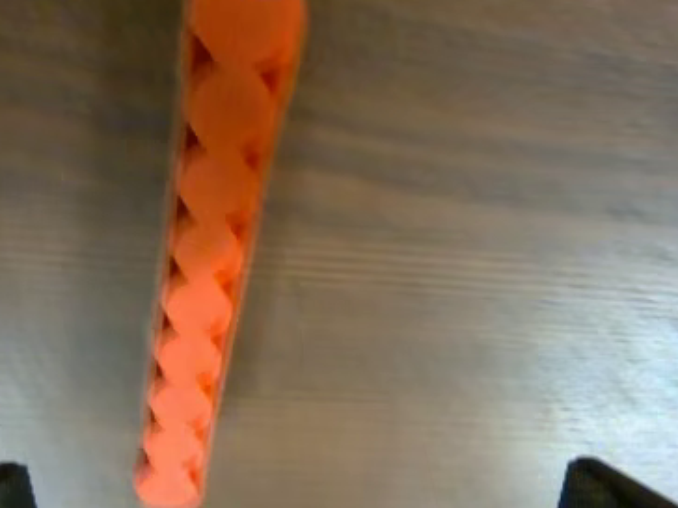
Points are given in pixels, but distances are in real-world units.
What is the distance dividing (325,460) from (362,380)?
0.029 meters

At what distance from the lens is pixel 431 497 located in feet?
0.581

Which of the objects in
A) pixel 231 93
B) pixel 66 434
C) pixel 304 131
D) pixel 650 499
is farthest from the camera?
pixel 66 434

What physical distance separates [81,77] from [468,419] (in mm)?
128

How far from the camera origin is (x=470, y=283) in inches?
5.86

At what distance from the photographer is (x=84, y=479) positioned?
162 millimetres

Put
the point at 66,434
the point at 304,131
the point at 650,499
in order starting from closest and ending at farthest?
the point at 650,499, the point at 304,131, the point at 66,434

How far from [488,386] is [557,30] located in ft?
0.289

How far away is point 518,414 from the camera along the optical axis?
0.167m

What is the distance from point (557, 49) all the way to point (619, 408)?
10.0 centimetres

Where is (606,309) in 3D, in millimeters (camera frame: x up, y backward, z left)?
(-14, -156, -67)

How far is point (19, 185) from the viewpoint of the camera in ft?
0.418

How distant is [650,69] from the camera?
132 millimetres

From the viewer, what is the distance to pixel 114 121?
12.4 centimetres

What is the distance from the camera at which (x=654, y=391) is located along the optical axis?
16.8 centimetres

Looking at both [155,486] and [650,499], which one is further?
[155,486]

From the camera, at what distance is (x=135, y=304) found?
0.142m

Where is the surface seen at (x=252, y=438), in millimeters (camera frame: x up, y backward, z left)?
(-50, -162, 24)

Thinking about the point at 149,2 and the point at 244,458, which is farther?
the point at 244,458

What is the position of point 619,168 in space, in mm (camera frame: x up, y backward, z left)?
(19, -140, -63)

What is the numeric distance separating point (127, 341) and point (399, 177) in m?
0.076

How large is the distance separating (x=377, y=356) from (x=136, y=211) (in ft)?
0.226
